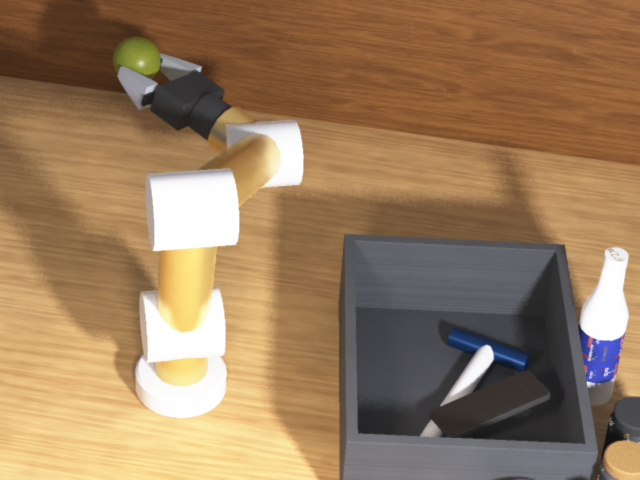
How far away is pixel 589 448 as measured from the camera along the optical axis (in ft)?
7.333

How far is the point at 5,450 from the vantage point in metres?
2.343

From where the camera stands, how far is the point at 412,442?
222.5cm

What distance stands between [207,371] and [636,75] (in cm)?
84.2

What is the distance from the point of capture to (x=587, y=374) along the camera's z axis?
8.012 ft

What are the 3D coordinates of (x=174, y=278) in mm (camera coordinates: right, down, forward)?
(-175, 46, 2253)

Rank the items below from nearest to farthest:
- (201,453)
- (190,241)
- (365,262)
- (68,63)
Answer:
1. (190,241)
2. (201,453)
3. (365,262)
4. (68,63)

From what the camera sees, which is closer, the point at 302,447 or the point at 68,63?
the point at 302,447

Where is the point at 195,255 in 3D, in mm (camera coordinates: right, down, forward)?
(-147, 18, 2215)

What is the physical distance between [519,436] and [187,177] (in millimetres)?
576

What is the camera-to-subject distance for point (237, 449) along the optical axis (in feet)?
7.771

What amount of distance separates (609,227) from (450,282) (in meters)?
0.337

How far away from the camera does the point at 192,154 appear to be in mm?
2865

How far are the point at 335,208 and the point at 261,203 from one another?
110 millimetres

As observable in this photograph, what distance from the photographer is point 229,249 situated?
2.687m

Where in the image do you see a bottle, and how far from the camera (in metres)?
[604,327], 2.389 metres

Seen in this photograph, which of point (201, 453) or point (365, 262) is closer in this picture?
point (201, 453)

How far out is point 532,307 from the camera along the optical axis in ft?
8.521
